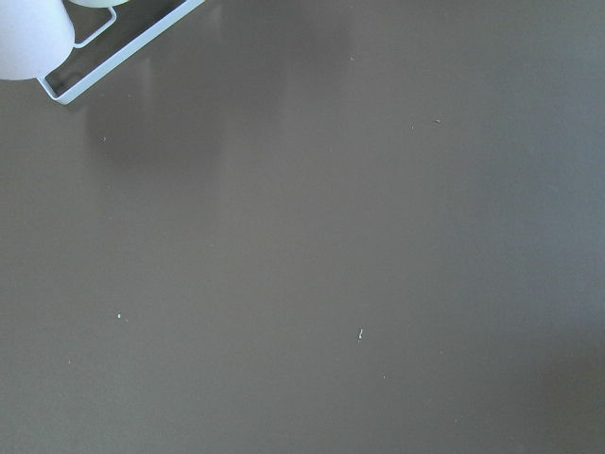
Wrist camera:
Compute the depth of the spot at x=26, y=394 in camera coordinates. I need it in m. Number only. 0.370
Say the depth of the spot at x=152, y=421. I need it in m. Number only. 0.368
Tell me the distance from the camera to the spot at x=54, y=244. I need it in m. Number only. 0.371
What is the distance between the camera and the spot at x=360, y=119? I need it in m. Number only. 0.369
